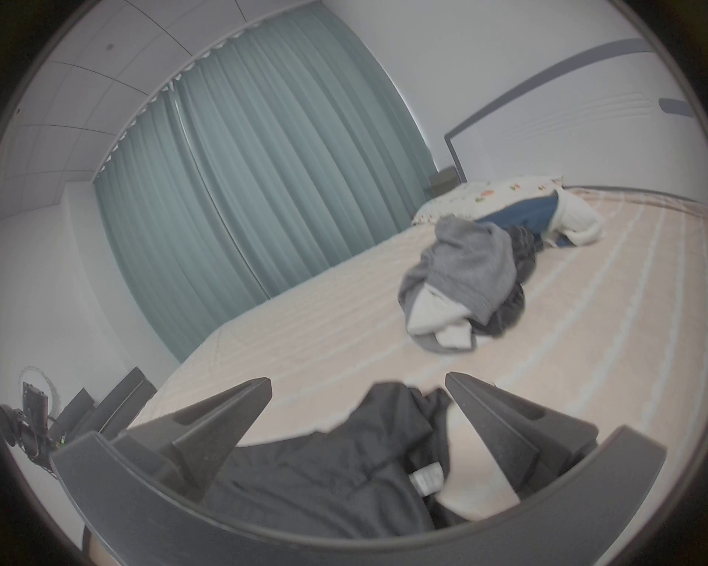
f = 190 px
| pixel (461, 202) vs pixel (268, 147) nearer | Pixel (461, 202) |
| viewer distance to pixel (410, 301) | 31.6cm |
| more distant of pixel (486, 318) / pixel (346, 133) | Pixel (346, 133) |
